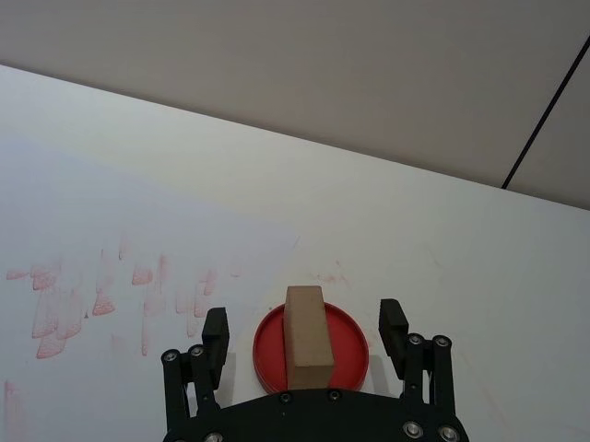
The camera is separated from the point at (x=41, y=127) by 0.348 metres.
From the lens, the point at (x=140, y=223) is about 0.263 metres away.
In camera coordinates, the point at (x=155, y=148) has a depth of 0.331 metres.
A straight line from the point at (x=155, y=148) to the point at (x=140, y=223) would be 0.097 metres long.
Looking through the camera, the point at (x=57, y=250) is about 0.239 metres away.
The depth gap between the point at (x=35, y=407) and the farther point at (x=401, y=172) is 0.160 metres.
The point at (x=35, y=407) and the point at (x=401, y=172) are 0.305 metres apart.
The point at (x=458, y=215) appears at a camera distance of 0.305 metres.
